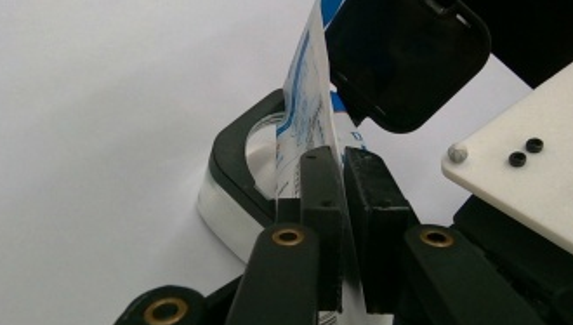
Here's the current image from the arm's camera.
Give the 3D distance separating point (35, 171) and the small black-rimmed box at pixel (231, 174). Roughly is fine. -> About 5 in.
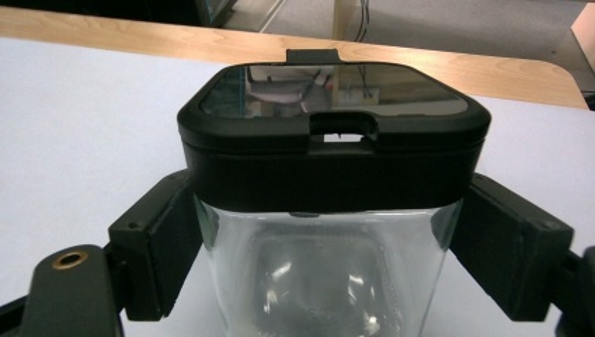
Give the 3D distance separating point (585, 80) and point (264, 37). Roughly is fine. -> About 61 in.
